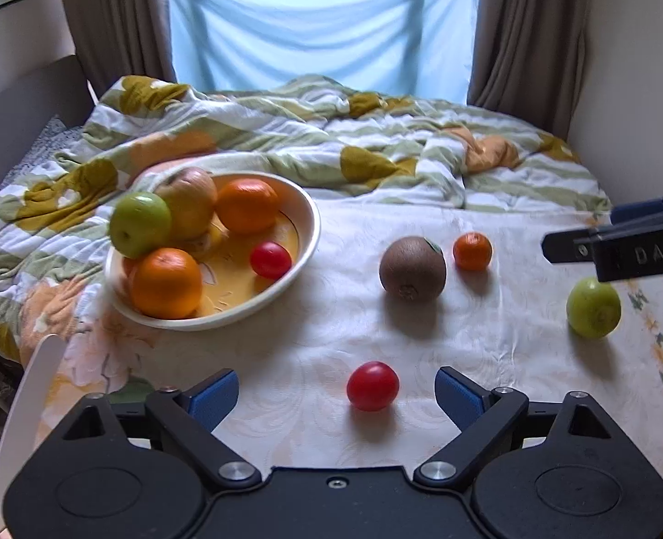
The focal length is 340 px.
Along the optical axis, the fruit bowl near (312,231) lies beyond the white tablecloth near (319,341) by 3.6cm.
The red tomato near (373,386) lies at roughly 19.3cm from the camera.
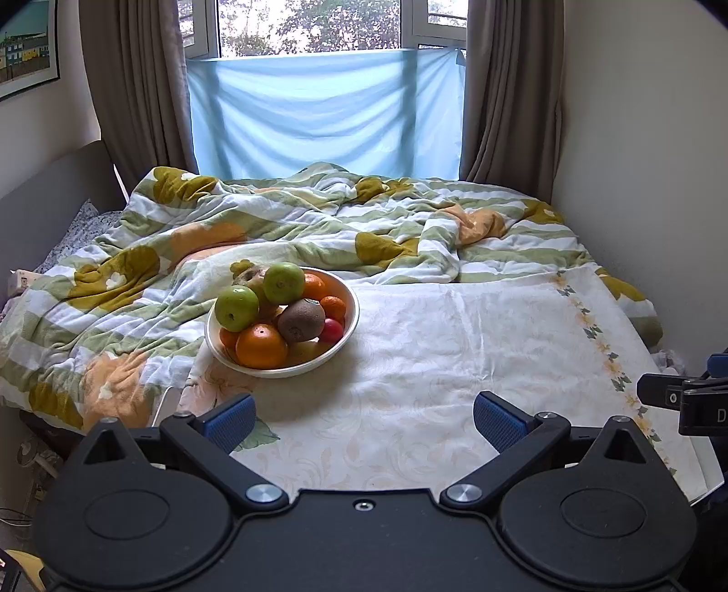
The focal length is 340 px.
Point (596,269) lies at roughly 79.6cm from the camera.
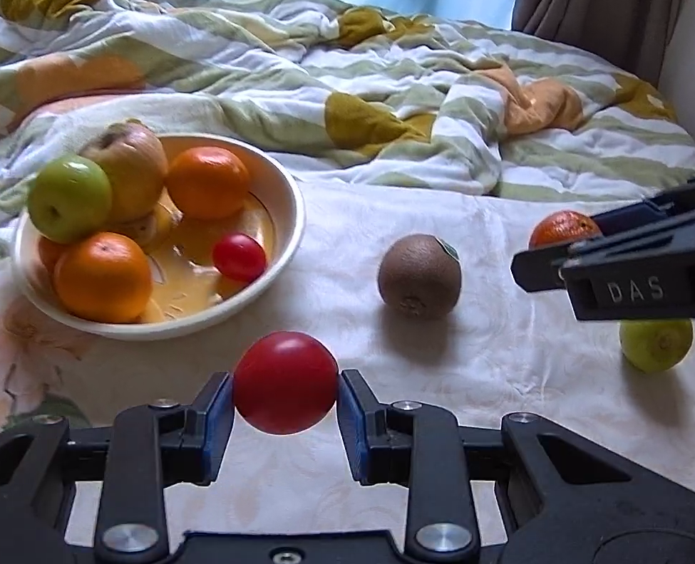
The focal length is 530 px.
The cream ceramic bowl near (280,250) lies at roughly 32.5cm from the camera.
